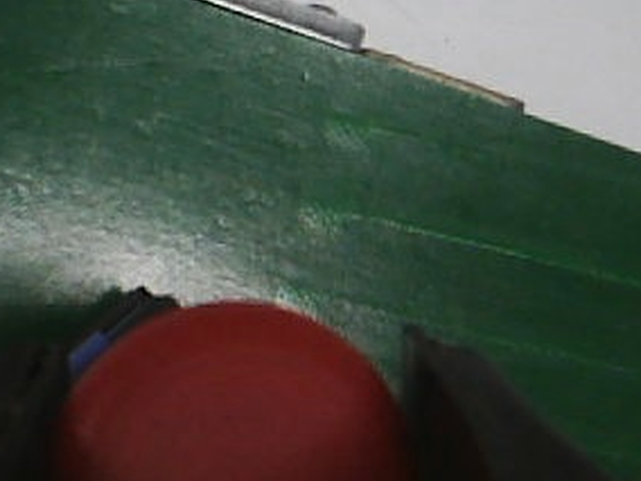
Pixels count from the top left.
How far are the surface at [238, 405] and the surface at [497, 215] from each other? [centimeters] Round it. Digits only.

10

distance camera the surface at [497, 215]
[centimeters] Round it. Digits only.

20

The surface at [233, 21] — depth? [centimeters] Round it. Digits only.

19

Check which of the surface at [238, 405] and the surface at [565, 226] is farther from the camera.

surface at [565, 226]

